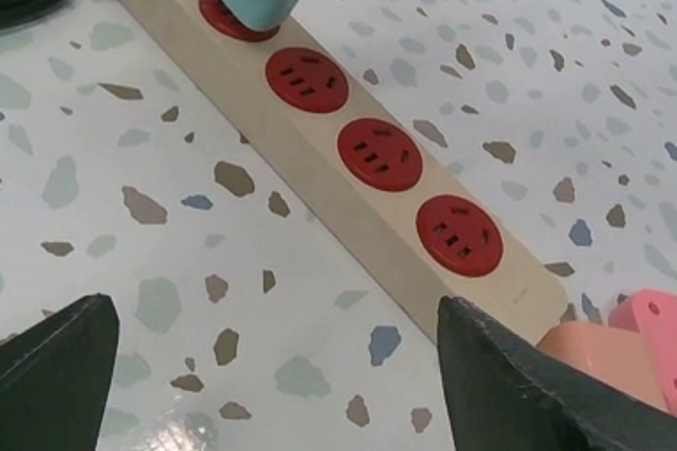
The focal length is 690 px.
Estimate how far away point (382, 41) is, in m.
0.376
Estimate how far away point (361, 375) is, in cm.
25.0
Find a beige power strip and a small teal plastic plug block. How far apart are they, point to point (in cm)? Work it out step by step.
Beige power strip: at (382, 220), depth ≈ 26.2 cm
Small teal plastic plug block: at (260, 6), depth ≈ 26.8 cm
Offset in the image plane ≈ 9.5 cm
Depth offset = 26.8 − 26.2 = 0.6 cm
Total distance = √(offset in the image plane² + depth offset²) = √(9.5² + 0.6²) = 9.5 cm
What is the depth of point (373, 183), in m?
0.267
